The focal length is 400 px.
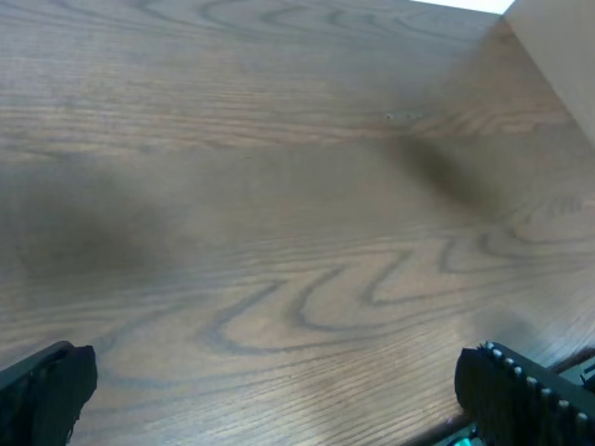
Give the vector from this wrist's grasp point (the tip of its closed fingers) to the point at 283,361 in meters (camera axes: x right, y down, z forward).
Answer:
(-0.010, 0.107, 0.315)

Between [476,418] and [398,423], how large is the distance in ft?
1.272

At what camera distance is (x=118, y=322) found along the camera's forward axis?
0.362 m

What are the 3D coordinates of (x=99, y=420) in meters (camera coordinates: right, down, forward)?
(-0.164, 0.164, 0.324)

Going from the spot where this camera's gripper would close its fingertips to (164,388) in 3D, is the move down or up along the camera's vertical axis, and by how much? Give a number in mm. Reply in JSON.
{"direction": "down", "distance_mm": 114}

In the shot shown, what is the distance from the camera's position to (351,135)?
59.8cm

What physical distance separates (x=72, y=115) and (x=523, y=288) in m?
0.639

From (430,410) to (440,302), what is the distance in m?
0.134

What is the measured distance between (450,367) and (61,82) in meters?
0.565

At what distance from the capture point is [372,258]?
1.685ft

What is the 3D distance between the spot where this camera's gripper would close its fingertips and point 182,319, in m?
0.317

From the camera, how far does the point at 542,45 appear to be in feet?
3.088

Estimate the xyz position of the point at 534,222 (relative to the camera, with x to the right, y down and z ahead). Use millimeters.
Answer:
(391, -1, 679)

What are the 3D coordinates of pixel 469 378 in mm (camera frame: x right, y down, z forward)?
(39, 35, 92)

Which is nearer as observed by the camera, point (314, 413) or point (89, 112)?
point (314, 413)

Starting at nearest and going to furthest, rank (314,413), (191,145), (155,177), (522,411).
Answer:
(522,411) < (314,413) < (155,177) < (191,145)

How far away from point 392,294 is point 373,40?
1.577 feet

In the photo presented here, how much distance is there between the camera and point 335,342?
44.2 cm

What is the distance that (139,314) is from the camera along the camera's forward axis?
37.4 centimetres

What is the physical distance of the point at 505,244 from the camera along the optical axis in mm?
626

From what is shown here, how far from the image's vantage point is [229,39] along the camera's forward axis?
58.9 centimetres

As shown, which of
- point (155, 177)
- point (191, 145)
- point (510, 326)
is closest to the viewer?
point (155, 177)

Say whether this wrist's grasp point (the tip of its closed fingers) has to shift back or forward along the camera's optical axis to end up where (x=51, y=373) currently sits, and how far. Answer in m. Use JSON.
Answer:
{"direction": "back", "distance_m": 0.021}

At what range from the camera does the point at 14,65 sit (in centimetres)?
43.3

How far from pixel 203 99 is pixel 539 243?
56.5cm

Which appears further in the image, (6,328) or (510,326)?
(510,326)

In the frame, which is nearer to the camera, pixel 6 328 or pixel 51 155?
pixel 6 328
